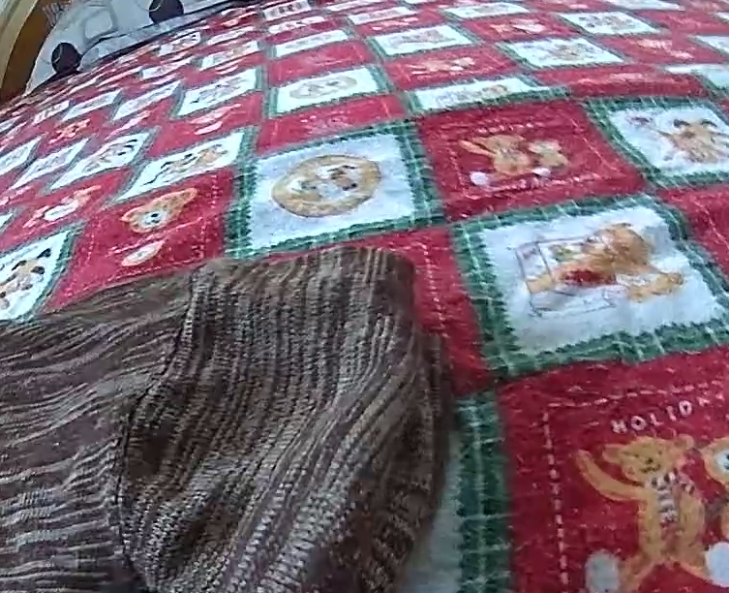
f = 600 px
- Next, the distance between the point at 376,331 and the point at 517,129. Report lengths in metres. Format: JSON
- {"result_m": 0.202}
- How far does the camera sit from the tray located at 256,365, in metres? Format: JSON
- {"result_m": null}
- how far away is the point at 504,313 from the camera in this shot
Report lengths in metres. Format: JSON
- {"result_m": 0.179}
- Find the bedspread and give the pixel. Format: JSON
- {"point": [707, 358]}
